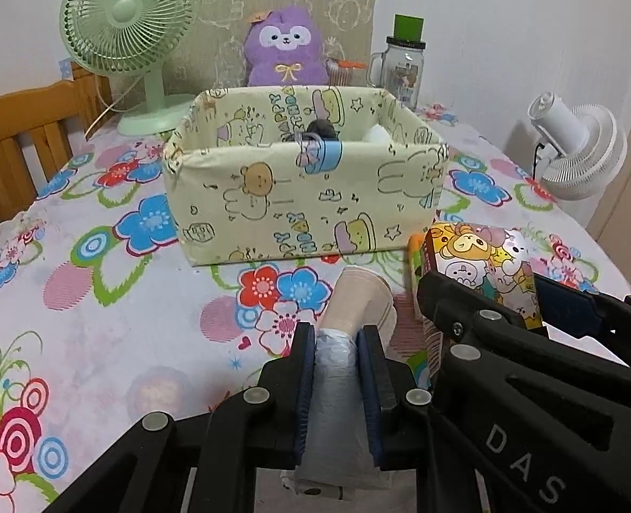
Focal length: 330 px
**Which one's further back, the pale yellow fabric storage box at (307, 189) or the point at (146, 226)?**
point at (146, 226)

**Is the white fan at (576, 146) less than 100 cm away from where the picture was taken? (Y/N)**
Y.

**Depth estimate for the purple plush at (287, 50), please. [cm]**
47.8

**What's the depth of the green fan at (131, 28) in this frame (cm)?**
31.4

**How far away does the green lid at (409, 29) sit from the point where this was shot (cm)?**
45.2

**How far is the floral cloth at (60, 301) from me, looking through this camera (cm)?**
21.4

